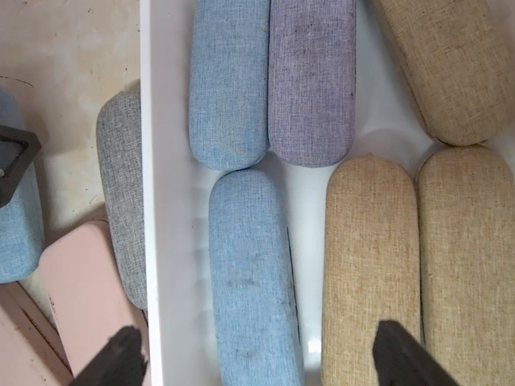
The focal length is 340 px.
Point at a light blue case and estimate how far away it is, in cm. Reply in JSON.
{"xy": [251, 265], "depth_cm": 23.3}
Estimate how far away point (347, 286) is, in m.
0.22
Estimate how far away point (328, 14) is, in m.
0.23
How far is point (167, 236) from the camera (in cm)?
22.6
